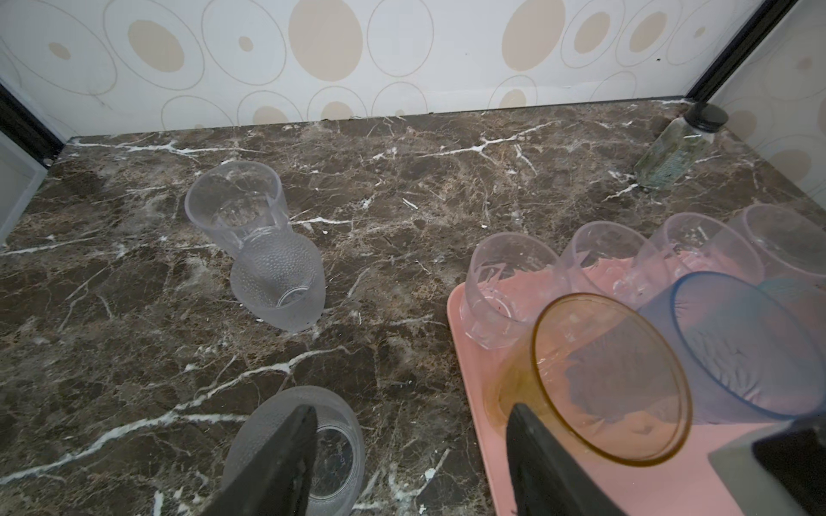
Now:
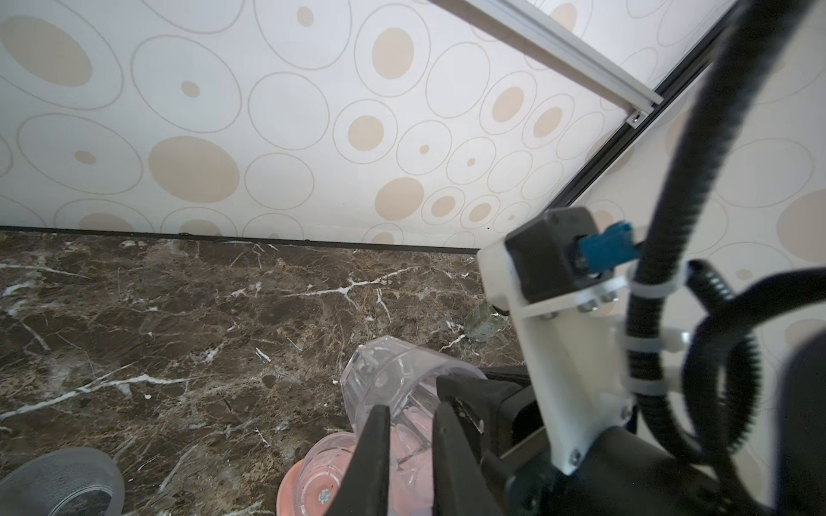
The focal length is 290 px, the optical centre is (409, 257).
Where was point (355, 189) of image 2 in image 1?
[478, 29]
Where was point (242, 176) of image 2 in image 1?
[364, 37]
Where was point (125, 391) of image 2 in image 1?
[309, 228]
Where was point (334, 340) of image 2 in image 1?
[476, 191]
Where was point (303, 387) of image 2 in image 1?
[453, 229]
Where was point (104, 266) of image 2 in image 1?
[275, 144]
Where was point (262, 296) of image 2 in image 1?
[399, 157]
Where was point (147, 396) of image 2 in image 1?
[325, 232]
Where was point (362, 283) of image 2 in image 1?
[496, 140]
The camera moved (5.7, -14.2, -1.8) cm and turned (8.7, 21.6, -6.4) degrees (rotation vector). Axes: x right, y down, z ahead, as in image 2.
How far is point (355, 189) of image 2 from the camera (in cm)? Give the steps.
Same point in image 1: (478, 29)
Lens distortion: small, but non-square pixels can throw off triangulation
Depth by eye ≈ 53.6 cm
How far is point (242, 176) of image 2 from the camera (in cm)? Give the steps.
Same point in image 1: (364, 37)
Lens distortion: small, but non-square pixels can throw off triangulation
Depth by eye ≈ 44.6 cm
